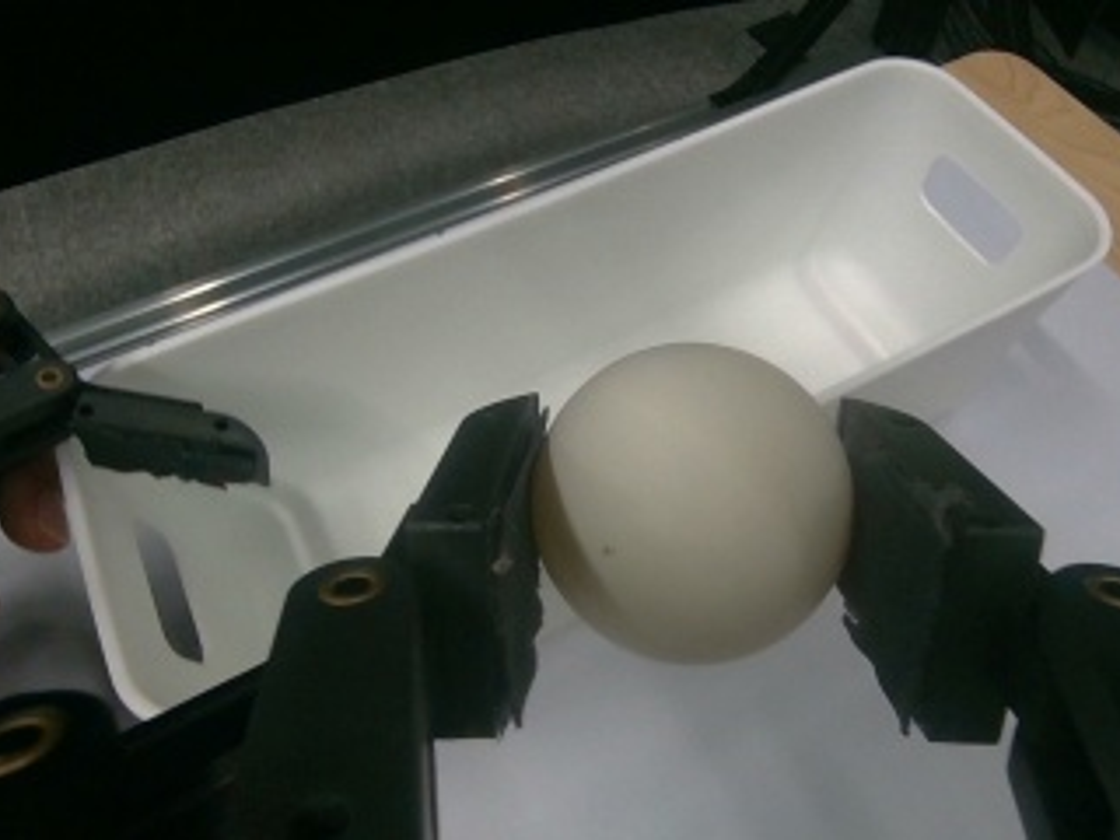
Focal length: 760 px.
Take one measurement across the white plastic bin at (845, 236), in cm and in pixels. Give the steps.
True size ≈ 27.9 cm
Edge pixels: (81, 552), (1066, 176)
Apparent size = √((1066 − 81)² + (552 − 176)²) = 1054 px
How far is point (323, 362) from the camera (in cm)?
22.4
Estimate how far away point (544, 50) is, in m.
1.397
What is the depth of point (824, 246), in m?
0.318
